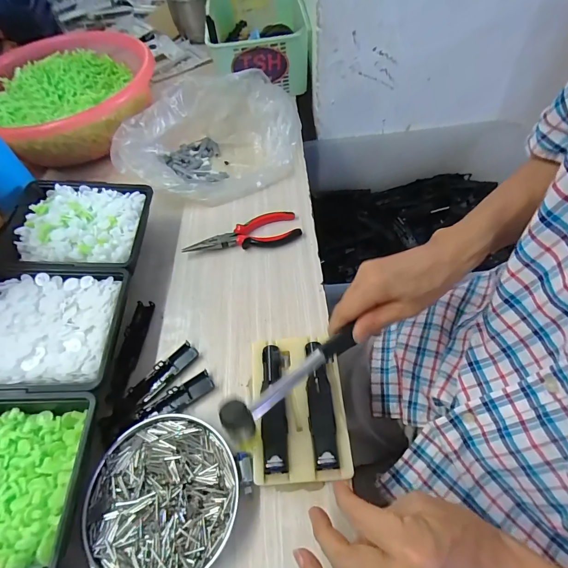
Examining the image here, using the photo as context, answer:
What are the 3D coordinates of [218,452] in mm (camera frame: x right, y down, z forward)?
(-62, 159, 329)

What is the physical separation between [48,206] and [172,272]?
178mm

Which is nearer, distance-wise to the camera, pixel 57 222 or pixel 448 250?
pixel 448 250

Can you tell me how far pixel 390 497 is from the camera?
14.53 inches

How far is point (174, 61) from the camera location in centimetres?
80.0

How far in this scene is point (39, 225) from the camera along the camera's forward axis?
0.433 metres

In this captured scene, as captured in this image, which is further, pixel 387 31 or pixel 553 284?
pixel 387 31

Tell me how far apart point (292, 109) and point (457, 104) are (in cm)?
33.1

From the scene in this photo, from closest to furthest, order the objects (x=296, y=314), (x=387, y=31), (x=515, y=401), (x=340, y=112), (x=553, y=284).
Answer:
(x=553, y=284)
(x=515, y=401)
(x=296, y=314)
(x=387, y=31)
(x=340, y=112)

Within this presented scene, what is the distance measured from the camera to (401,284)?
1.042ft

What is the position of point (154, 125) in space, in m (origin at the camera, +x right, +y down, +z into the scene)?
(-0.192, -0.235, 0.517)

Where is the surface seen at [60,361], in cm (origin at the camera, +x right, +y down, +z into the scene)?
(-22.7, 7.9, 35.3)

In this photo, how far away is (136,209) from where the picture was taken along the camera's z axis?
464 mm

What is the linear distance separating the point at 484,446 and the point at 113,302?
410 millimetres

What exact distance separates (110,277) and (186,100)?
31.7 cm

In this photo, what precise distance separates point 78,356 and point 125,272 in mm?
105

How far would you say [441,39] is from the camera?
0.574 meters

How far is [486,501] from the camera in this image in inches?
13.12

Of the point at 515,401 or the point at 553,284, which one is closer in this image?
the point at 553,284

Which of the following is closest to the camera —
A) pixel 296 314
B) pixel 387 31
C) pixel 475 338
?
pixel 475 338

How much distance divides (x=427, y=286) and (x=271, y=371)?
0.171 metres

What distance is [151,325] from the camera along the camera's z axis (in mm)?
428

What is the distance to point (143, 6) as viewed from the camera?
0.999 m
